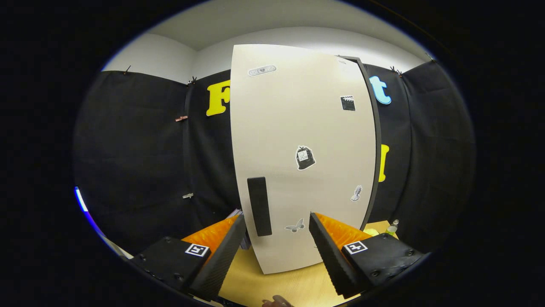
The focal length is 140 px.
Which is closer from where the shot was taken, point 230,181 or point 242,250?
point 242,250

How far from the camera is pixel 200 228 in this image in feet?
2.88

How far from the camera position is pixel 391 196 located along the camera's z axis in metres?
0.76

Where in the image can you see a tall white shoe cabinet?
[298, 141]

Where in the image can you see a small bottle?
(392,227)

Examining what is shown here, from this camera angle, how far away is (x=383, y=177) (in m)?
0.76

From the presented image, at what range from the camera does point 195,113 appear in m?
0.86

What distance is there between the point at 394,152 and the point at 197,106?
1472 millimetres

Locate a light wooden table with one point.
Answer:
[298,285]

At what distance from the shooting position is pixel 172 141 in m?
0.79

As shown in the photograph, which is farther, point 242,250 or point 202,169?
point 202,169

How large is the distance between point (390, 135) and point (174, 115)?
1554mm

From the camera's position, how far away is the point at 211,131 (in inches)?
34.15

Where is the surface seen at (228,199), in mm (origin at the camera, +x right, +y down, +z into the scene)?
(-332, 323, 904)

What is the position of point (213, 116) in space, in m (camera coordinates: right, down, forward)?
(-0.430, -0.334, 0.850)

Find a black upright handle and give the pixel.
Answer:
(260, 206)

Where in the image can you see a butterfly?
(296, 227)

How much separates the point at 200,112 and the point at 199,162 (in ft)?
1.37

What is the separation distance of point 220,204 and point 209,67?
127.9 centimetres

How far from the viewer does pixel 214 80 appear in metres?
0.81

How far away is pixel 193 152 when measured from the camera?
89.3 cm

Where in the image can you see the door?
[306,179]

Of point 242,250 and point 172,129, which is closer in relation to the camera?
point 242,250
